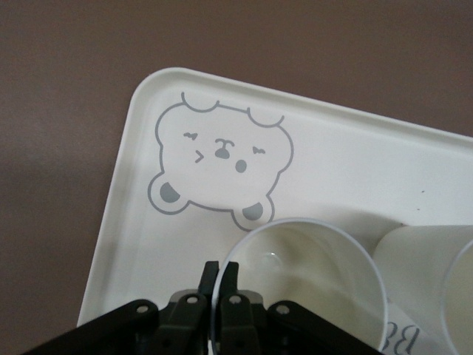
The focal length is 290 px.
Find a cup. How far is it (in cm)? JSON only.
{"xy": [424, 262], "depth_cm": 15.4}
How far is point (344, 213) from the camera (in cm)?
21.4
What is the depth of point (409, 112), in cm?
22.4
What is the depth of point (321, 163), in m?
0.215
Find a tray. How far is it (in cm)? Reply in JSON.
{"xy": [224, 157], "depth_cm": 21.1}
